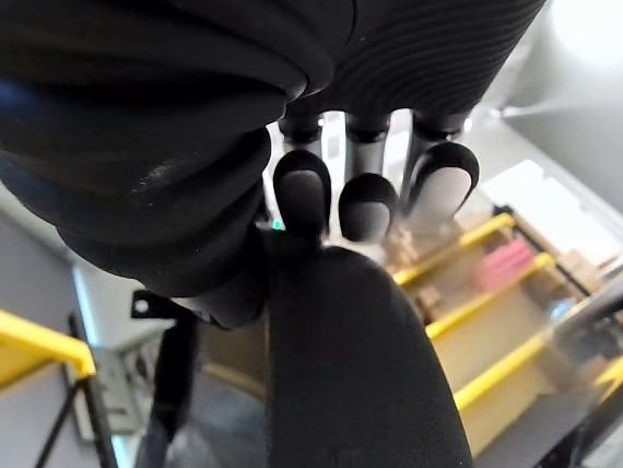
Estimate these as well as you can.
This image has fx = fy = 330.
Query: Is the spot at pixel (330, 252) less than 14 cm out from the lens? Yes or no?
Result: Yes.
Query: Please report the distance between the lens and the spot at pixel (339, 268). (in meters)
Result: Its depth is about 0.097 m.
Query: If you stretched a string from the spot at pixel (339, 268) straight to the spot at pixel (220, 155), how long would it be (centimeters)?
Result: I get 4.9 cm.
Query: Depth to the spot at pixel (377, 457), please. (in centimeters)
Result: About 6.1 cm from the camera.
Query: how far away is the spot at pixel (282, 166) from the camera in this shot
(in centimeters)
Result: It's roughly 12.0 cm from the lens.
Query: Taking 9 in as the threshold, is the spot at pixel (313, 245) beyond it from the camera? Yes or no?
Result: No.
